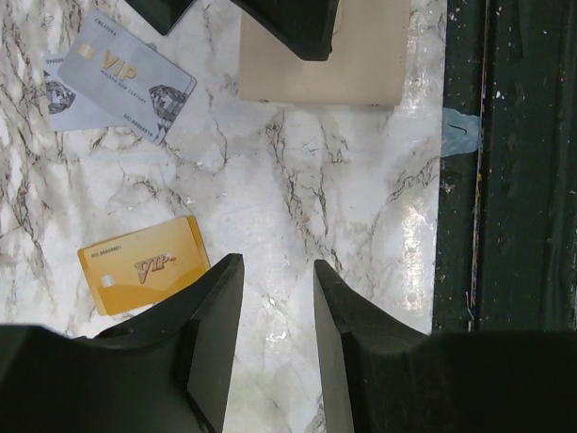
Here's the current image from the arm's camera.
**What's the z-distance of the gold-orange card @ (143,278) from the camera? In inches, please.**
10.8 in.

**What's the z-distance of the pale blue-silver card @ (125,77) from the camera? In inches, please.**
10.3 in.

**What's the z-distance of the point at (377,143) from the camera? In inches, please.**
9.8 in.

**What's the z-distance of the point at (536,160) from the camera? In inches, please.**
9.5 in.

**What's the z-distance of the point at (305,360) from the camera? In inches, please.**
10.6 in.

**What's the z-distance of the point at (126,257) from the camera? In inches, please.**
10.8 in.

